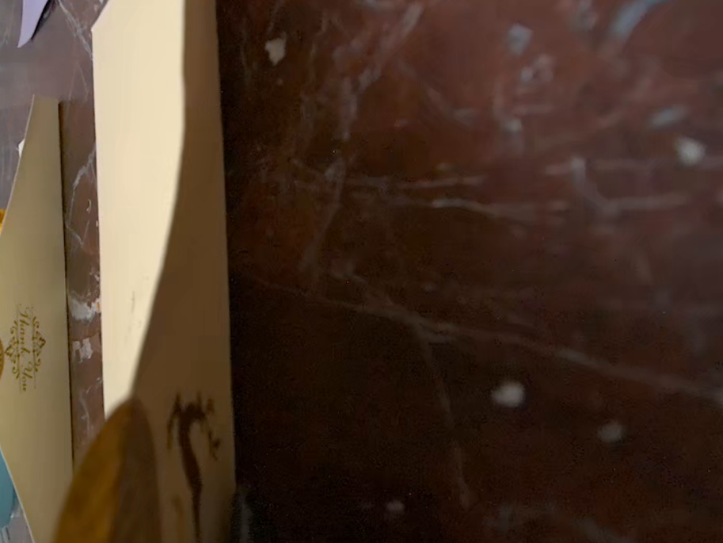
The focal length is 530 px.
### Quick one: depth of the point at (235, 27)? Reply in plain English.
From the viewpoint of this photo, the point at (235, 27) is 4.2 in away.

### Estimate the distance between the camera and the point at (409, 250). Reply in plain English.
In this image, the depth of the point at (409, 250) is roughly 3.1 in.

### If you measured from the camera, would the point at (653, 294) or the point at (403, 336) be closer? Reply in plain English.
Checking the point at (653, 294) against the point at (403, 336), the one with less depth is the point at (653, 294).

### What's the camera's distance to the point at (305, 529)? Reply in plain English.
The distance between the lens and the point at (305, 529) is 4.0 in.

### how far the point at (305, 529) from the point at (348, 486)
Reply in plain English.
The point at (348, 486) lies at a distance from the point at (305, 529) of about 0.7 in.

### Would the point at (348, 486) be more than 5.2 in from the camera in this shot? (yes/no)
No.

### i need the depth for the point at (415, 538)
Reply in plain English.
Measured from the camera, the point at (415, 538) is 3.3 in away.

